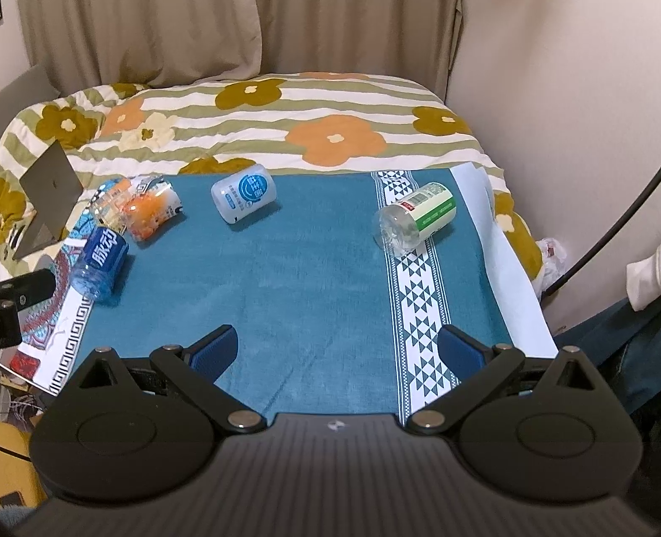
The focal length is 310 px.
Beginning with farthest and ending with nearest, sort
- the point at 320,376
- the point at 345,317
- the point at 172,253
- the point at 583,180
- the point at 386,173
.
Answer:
the point at 583,180, the point at 386,173, the point at 172,253, the point at 345,317, the point at 320,376

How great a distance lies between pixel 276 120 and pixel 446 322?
0.854 m

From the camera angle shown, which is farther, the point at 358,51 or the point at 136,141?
the point at 358,51

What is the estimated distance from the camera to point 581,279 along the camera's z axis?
2.134ft

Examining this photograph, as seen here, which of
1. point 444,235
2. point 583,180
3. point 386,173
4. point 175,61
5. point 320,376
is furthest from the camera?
point 175,61

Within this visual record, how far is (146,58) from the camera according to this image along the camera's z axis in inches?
43.83

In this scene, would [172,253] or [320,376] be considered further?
[172,253]

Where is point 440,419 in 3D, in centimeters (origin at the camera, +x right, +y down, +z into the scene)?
(2.3, 3.2, 5.7)

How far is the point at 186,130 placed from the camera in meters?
0.923

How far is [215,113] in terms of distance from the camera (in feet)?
3.174

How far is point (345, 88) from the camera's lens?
1.059 m

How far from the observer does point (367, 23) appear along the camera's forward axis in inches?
43.02

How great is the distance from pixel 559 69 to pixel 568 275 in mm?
595

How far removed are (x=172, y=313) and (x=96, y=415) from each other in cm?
32.0

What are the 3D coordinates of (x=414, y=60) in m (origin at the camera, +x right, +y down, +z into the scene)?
(0.411, -1.012, 1.244)

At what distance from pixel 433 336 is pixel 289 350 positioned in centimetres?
15.7

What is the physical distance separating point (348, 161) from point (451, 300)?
56.7 cm

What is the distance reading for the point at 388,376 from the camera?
304 millimetres

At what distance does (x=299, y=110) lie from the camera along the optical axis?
3.121 ft

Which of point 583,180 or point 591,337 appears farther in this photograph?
point 583,180

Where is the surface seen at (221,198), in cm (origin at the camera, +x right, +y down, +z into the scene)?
(-14.0, -8.8, 37.6)

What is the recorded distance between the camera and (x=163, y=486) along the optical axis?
36 mm

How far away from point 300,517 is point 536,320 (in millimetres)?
329
